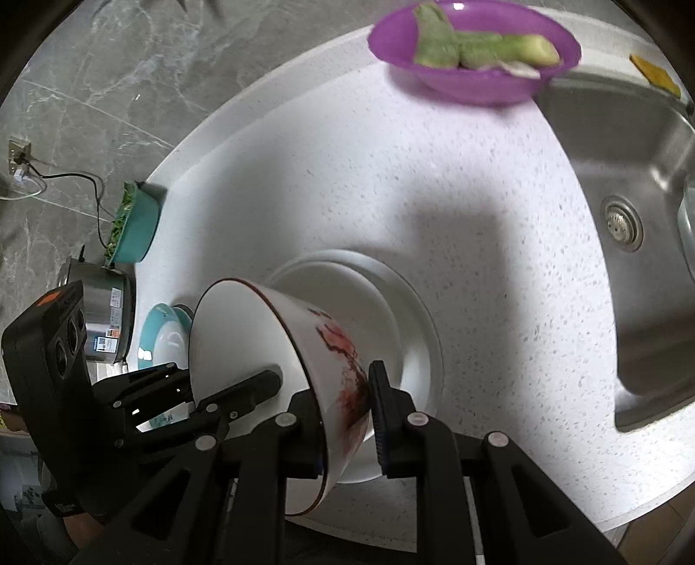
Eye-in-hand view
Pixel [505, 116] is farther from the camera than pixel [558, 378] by 3.8 centimetres.
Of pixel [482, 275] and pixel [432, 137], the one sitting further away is pixel [432, 137].
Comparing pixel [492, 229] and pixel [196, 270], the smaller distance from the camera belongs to pixel [492, 229].
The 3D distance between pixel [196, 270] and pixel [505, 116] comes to 44.3 centimetres.
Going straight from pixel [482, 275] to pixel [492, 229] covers 3.9 centimetres.
